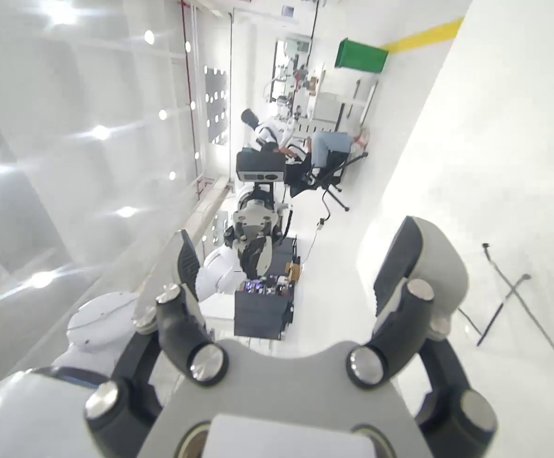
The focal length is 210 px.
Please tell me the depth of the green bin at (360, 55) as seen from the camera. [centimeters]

193.2 centimeters or so.

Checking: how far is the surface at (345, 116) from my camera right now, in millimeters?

The camera is 3007 millimeters from the surface at (345, 116).

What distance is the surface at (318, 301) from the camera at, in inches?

Maybe 124.3 inches.

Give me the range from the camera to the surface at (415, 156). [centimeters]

Approximately 37.7 centimeters.

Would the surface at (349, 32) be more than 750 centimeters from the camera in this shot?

no

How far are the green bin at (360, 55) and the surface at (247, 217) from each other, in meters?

It's about 2.511 meters.

